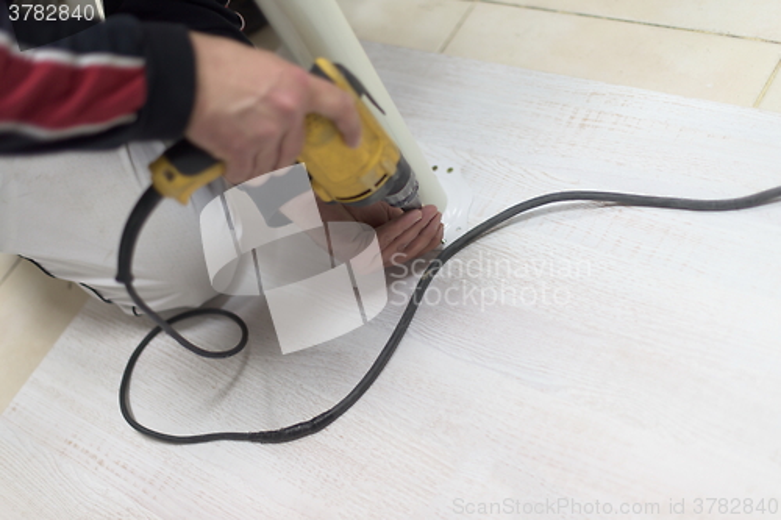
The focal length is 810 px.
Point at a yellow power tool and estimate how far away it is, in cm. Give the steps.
Location: (319, 158)
Endpoints: (150, 167), (400, 152)
Apparent span = √((400 − 150)² + (167 − 152)²) = 250 px
Actual span ≈ 22.0 cm
Distance = focal length × actual span ÷ apparent span = 810 × 22.0 ÷ 250 = 71.3 cm
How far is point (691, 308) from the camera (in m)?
0.836
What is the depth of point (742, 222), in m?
0.874
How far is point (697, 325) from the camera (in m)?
0.825
